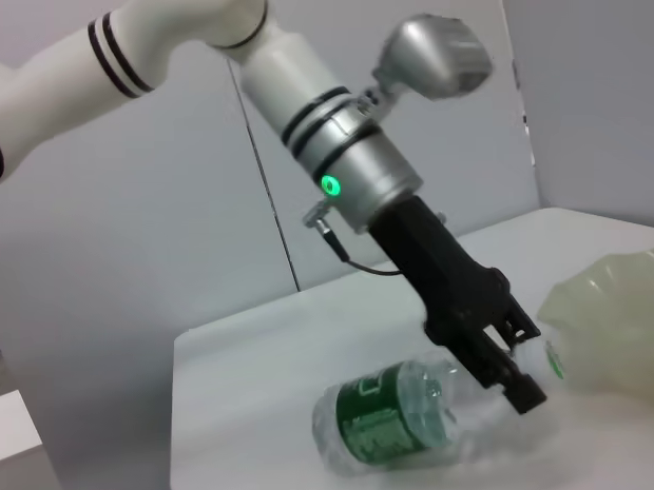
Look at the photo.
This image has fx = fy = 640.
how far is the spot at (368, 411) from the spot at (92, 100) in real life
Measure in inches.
11.7 in
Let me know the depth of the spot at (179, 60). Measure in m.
0.836 m
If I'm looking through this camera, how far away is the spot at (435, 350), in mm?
626 mm
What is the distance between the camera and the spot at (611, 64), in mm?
765 mm
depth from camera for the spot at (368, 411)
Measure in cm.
45.2 cm
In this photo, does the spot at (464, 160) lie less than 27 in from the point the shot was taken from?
No
